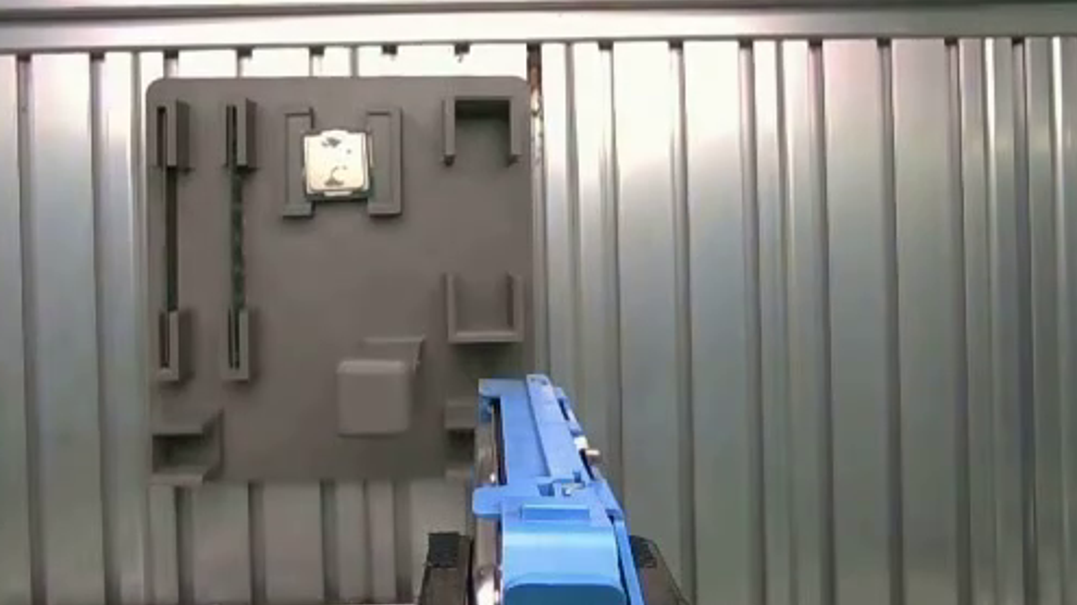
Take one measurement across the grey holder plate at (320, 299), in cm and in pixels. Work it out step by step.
Real span ≈ 21.6 cm
Edge pixels: (338, 76), (342, 479)
Span in pixels = √((342 - 338)² + (479 - 76)²) = 403 px
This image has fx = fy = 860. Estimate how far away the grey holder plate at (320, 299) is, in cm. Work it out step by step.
Distance = focal length · real span / span in pixels = 860 · 21.6 / 403 = 46.1 cm
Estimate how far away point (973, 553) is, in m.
0.482
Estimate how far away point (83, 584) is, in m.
0.464
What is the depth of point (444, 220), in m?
0.464
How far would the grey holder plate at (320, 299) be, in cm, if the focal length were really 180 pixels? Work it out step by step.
Distance = focal length · real span / span in pixels = 180 · 21.6 / 403 = 9.6 cm
